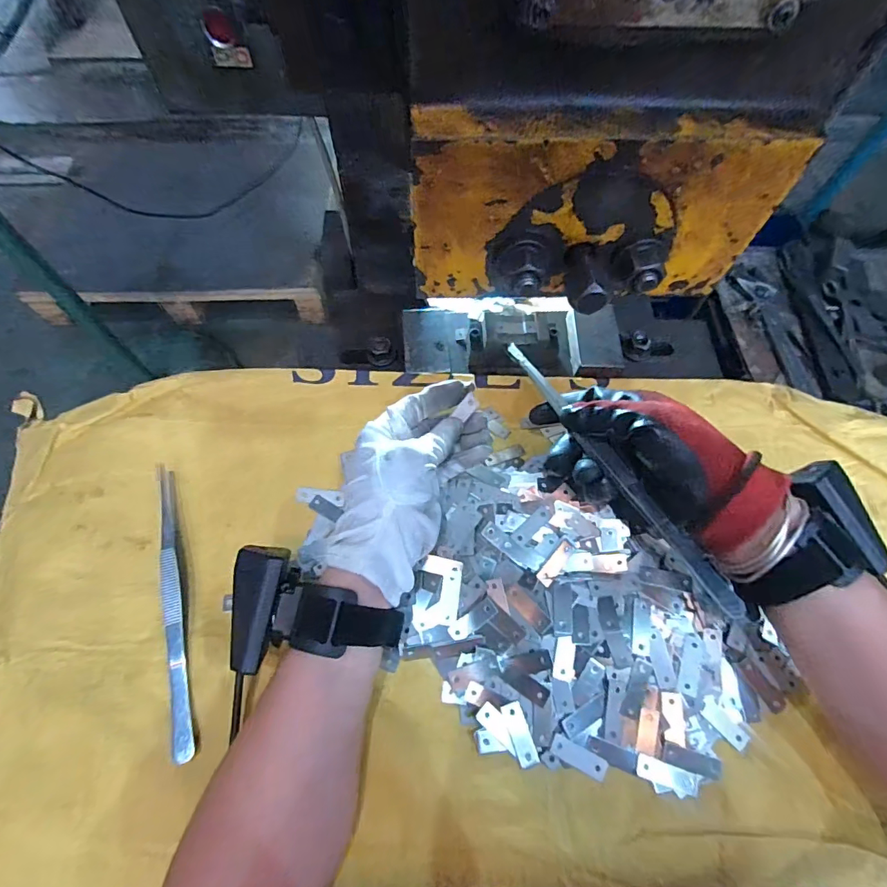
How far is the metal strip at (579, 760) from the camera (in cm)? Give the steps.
Opposite edges: (551, 742), (606, 774)
Actual size across the view ≈ 3.8 cm
Apparent size = √((606 − 551)² + (774 − 742)²) = 64 px
Focal length ≈ 460 px
Distance = focal length × actual size / apparent size = 460 × 3.8 / 64 = 27.3 cm
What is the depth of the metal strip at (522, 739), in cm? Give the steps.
Opposite edges: (508, 703), (530, 767)
Actual size across the view ≈ 4.2 cm
Apparent size = √((530 − 508)² + (767 − 703)²) = 68 px
Distance = focal length × actual size / apparent size = 460 × 4.2 / 68 = 28.4 cm
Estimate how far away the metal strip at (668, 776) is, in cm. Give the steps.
Opposite edges: (636, 767), (698, 792)
Actual size across the view ≈ 4.1 cm
Apparent size = √((698 − 636)² + (792 − 767)²) = 67 px
Distance = focal length × actual size / apparent size = 460 × 4.1 / 67 = 28.1 cm
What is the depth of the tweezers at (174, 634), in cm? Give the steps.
Opposite edges: (164, 467), (183, 765)
Actual size across the view ≈ 20.0 cm
Apparent size = √((183 − 164)² + (765 − 467)²) = 299 px
Distance = focal length × actual size / apparent size = 460 × 20.0 / 299 = 30.8 cm
